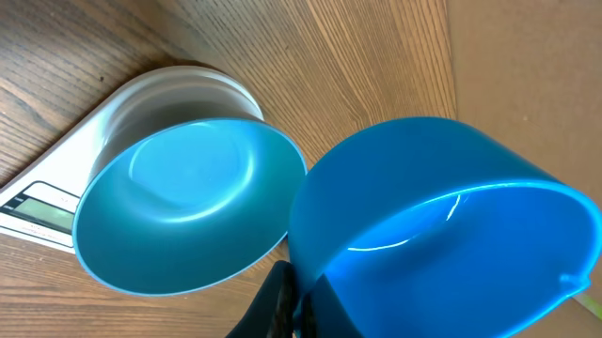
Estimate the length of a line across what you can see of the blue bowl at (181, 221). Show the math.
True size ≈ 16.1 cm
Opposite edges: (76, 252), (303, 161)
Size in pixels = sqrt((303 - 76)^2 + (252 - 161)^2) = 245 px
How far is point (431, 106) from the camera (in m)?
0.480
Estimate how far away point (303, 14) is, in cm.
28.3
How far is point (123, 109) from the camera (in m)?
0.217
